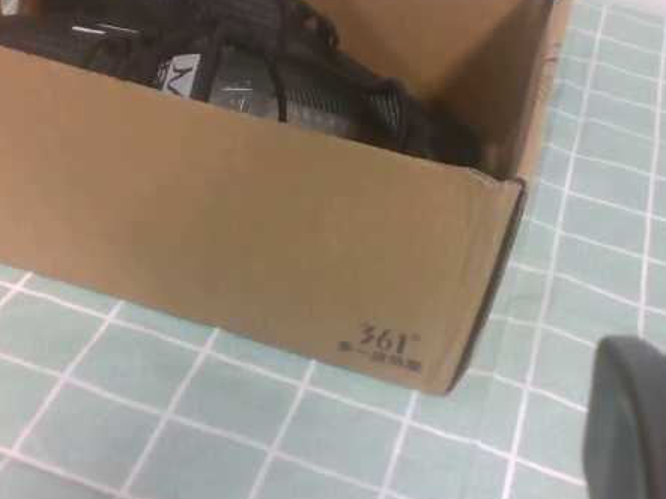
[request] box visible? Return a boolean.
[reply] true
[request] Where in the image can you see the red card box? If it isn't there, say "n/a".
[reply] n/a
